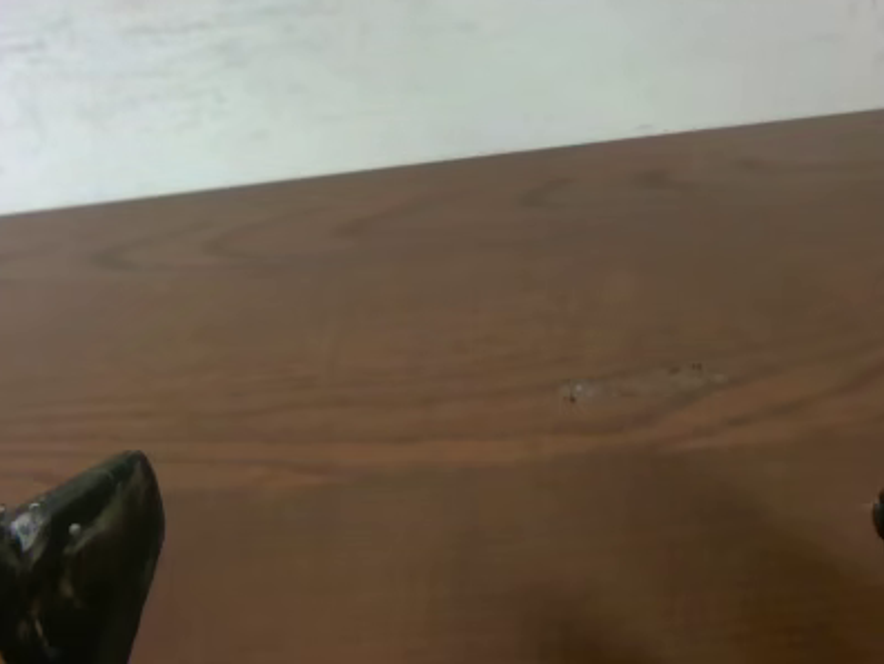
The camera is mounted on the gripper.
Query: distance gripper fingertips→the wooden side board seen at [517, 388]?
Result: 10.4 in
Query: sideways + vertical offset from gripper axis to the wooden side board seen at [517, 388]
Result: 0.1 in to the right; 5.3 in down
